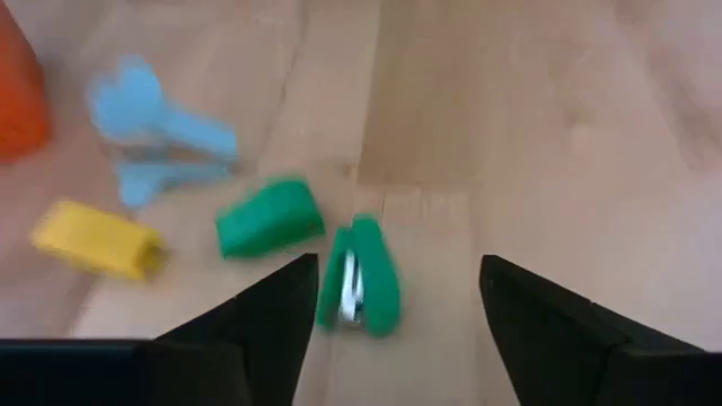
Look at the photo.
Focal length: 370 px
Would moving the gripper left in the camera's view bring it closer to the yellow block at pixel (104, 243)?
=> yes
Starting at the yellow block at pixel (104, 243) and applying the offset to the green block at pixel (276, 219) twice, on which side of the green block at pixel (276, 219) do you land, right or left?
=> right
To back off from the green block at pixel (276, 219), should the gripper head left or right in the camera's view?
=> right
